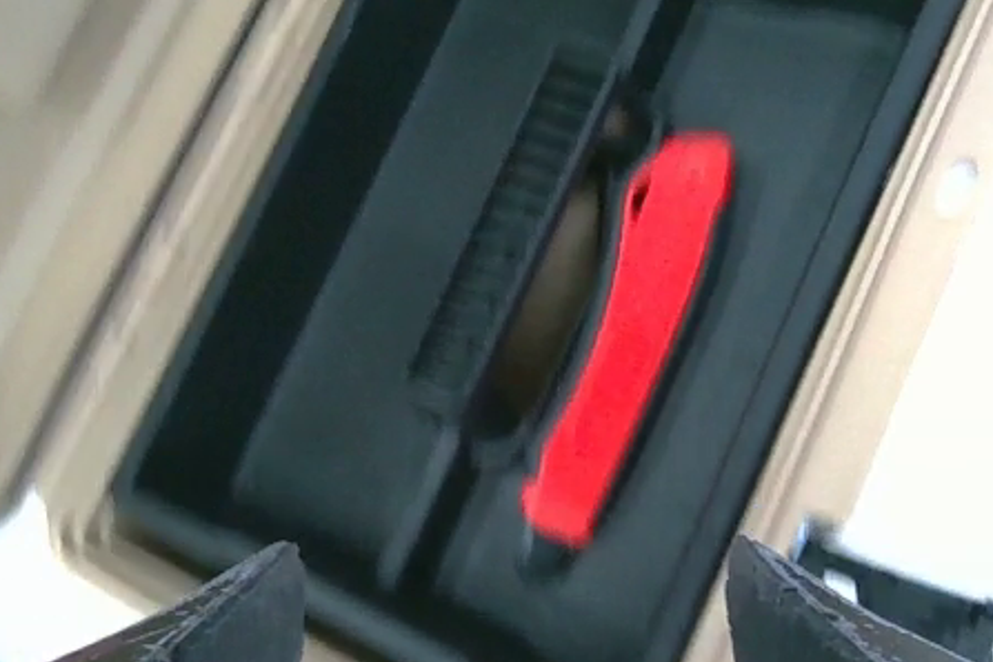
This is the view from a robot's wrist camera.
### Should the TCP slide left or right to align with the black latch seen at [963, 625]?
Right

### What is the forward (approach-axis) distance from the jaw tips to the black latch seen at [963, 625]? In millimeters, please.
39 millimeters

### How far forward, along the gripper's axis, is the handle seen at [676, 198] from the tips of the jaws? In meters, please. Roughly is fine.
0.17 meters

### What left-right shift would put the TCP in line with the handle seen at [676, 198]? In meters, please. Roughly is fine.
Right 0.05 meters

